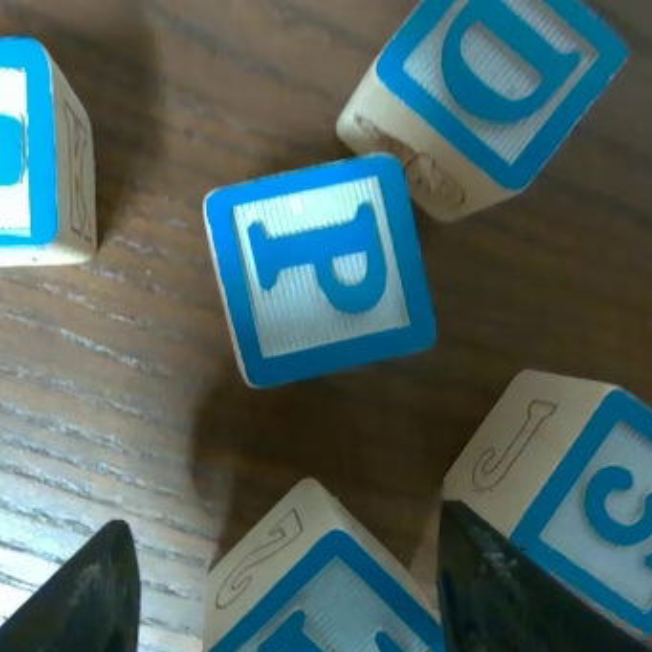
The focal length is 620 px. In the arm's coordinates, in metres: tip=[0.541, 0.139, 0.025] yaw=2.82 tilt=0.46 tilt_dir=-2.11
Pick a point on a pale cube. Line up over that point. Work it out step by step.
Pale cube: at (320, 620)
Where the gripper would land: (267, 568)
Gap right in the picture ≈ 0.008 m
Gap up in the picture ≈ -0.007 m
Picture right, in the arm's axes = (cos(yaw), sin(yaw)) = (cos(2.82), sin(2.82)) = (-0.949, 0.316)
Picture up, in the arm's axes = (-sin(yaw), cos(yaw)) = (-0.316, -0.949)
Move = gap right · picture right + gap up · picture up = 0.008 · (-0.949, 0.316) + (-0.007) · (-0.316, -0.949) = (-0.005, 0.009) m
New position = tip + move = (0.541, 0.139) + (-0.005, 0.009) = (0.536, 0.148) m
Length of the move = √((-0.005)² + 0.009²) = 0.010 m
Lined up to begin with (within 0.02 m)? 0.010 < 0.02, so yes
